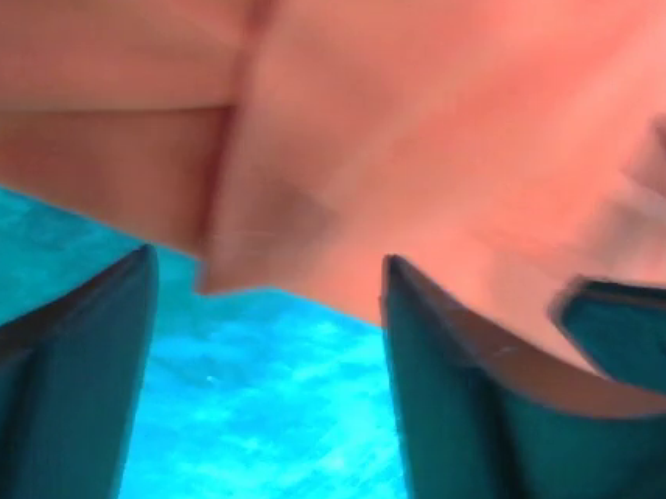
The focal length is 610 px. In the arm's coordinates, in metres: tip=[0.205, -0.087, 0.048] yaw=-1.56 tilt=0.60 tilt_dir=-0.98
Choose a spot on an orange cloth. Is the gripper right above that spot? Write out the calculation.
Orange cloth: pixel (450, 50)
Going straight down, the gripper lands at: (215, 202)
Offset right in the image ≈ 0.079 m
Offset up in the image ≈ 0.032 m
Image right, in the arm's axes = (cos(yaw), sin(yaw)) = (cos(-1.56), sin(-1.56)) = (0.011, -1.000)
Image up, in the arm's axes = (-sin(yaw), cos(yaw)) = (1.000, 0.011)
Move = offset right * image right + offset up * image up = 0.079 * (0.011, -1.000) + 0.032 * (1.000, 0.011) = (0.033, -0.079) m
Target = tip + move = (0.205, -0.087) + (0.033, -0.079) = (0.238, -0.166) m
Distance to move = sqrt(0.033^2 + (-0.079)^2) = 0.086 m
Lined up (within 0.02 m)? 0.086 >= 0.02, so no
